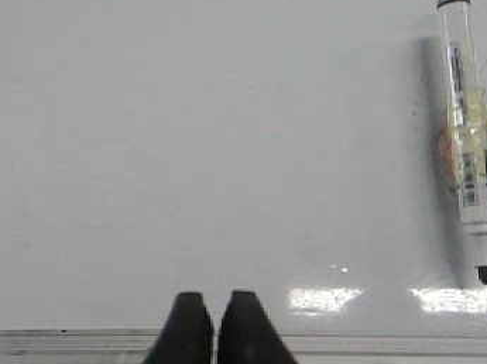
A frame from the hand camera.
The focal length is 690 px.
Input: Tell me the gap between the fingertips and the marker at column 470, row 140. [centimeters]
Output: 23.0 cm
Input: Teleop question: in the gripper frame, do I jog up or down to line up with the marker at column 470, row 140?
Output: down
